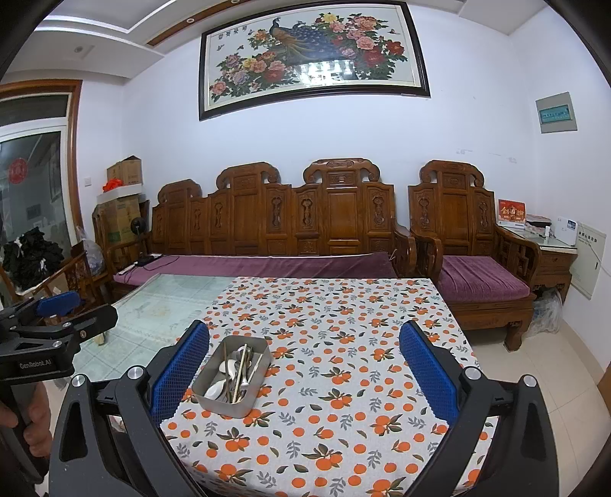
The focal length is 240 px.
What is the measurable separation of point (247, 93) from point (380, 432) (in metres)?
2.042

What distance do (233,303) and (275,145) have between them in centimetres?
124.7

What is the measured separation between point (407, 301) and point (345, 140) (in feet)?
3.944

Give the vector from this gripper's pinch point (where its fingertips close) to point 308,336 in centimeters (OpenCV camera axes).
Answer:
(1.1, 18.0, 50.1)

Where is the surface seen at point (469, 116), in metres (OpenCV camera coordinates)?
(1.221, -1.043, 1.170)

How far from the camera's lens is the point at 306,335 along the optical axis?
635mm

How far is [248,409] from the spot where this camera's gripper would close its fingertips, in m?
0.383

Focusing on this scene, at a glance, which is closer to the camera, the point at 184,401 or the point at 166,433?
the point at 166,433

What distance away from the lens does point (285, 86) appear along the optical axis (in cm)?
140.1

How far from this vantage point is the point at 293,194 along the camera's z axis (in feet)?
5.300

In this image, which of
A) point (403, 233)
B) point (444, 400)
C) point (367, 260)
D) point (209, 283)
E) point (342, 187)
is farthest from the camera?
point (342, 187)

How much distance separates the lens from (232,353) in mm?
565

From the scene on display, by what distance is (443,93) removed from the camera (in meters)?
1.173

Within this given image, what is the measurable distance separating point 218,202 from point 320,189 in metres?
0.811

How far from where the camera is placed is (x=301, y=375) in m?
0.490

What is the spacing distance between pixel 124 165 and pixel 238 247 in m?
1.504

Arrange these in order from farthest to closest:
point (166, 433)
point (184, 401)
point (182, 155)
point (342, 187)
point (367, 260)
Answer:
point (182, 155), point (342, 187), point (367, 260), point (184, 401), point (166, 433)

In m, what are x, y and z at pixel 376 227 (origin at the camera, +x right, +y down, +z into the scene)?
(0.481, -0.205, 1.508)

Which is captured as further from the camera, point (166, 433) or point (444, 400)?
point (166, 433)

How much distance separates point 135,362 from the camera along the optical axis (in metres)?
0.506

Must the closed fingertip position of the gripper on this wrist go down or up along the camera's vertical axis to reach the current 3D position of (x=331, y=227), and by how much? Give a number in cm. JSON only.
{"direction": "up", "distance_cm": 24.5}

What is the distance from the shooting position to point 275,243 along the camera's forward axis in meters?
1.666

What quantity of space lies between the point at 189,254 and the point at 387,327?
1.745 m

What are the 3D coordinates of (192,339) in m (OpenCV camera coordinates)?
(-0.051, 0.037, 0.096)

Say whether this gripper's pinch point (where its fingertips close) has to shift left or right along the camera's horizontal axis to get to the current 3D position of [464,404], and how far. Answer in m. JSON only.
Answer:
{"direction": "right", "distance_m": 0.051}

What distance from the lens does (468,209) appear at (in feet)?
4.370

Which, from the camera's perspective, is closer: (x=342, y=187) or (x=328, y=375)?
(x=328, y=375)
